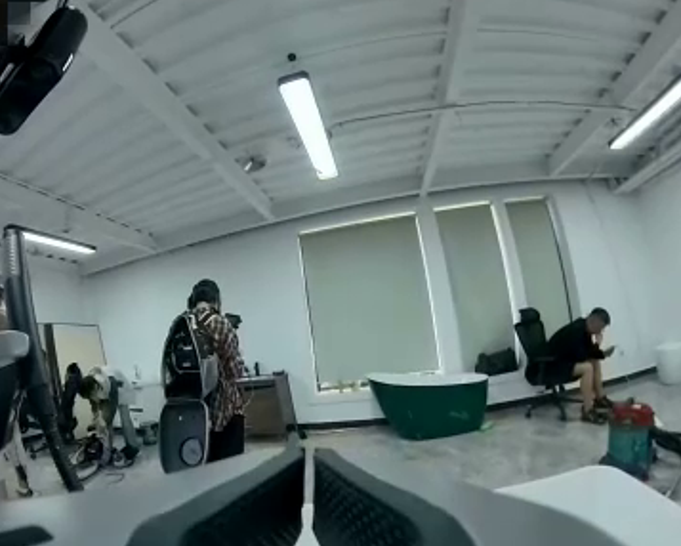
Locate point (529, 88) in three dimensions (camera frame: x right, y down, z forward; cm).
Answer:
(168.0, -163.8, 215.6)

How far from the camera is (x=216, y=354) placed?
150.9 centimetres

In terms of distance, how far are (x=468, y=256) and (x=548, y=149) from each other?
1.686 meters

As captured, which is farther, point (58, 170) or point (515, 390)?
point (515, 390)

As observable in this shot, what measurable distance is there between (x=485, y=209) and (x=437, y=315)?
1.567 meters

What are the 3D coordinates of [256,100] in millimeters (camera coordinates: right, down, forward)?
(-601, -1328, 1988)

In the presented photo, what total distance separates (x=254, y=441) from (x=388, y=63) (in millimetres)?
3746

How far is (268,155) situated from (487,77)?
2.047 metres

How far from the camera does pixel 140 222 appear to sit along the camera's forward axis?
3245 mm

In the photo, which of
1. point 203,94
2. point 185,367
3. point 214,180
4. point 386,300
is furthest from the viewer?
point 386,300

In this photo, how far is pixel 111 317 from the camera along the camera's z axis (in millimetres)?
3859

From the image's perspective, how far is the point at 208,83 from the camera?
5.623 ft

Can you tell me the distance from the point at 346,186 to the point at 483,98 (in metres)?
1.797

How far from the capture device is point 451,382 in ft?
8.902

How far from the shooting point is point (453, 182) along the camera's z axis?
3.427 m

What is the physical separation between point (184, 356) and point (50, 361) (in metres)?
3.669

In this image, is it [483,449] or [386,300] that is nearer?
[483,449]

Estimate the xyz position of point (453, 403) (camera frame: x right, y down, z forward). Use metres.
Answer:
(1.130, 1.249, 2.584)

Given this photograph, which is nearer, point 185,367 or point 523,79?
point 185,367

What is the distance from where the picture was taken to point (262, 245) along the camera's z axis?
3.847 meters

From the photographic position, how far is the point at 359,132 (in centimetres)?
261.3

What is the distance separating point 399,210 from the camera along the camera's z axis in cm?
377.9

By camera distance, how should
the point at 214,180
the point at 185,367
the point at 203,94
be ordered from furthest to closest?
the point at 214,180, the point at 203,94, the point at 185,367
